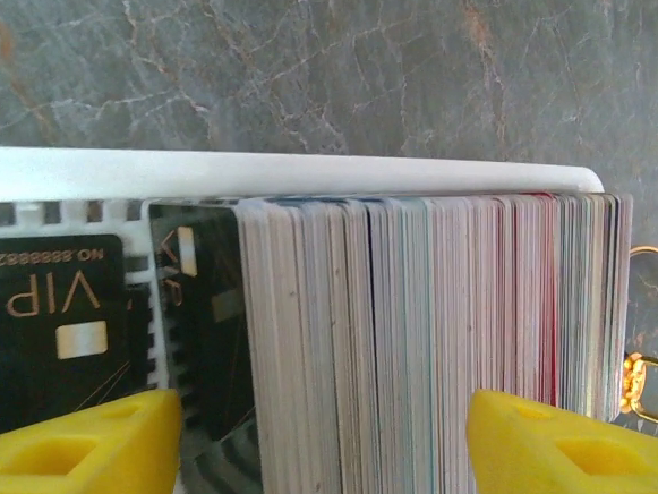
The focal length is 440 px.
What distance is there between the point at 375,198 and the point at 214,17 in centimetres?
7.6

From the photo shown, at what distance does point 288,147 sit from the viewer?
0.144m

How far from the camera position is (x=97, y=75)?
113 mm

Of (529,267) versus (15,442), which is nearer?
(15,442)

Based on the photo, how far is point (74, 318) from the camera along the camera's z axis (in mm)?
110

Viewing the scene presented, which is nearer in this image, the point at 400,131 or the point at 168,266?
the point at 168,266

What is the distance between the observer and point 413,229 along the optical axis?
10.0 cm

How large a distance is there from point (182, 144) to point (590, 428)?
0.117 meters

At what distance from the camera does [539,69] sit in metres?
0.209

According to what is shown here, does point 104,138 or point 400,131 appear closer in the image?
point 104,138

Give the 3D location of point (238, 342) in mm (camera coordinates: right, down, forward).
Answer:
(-17, 18, 84)

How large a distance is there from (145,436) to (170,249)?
0.150ft

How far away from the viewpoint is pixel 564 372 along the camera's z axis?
0.459ft

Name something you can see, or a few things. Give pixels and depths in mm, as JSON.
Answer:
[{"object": "credit cards", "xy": [411, 316], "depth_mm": 102}]

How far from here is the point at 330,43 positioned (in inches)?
5.82

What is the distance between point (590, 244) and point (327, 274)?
0.324 ft

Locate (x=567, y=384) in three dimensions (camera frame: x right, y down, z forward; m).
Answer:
(0.077, 0.044, 0.142)

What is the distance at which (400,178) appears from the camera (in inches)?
4.57
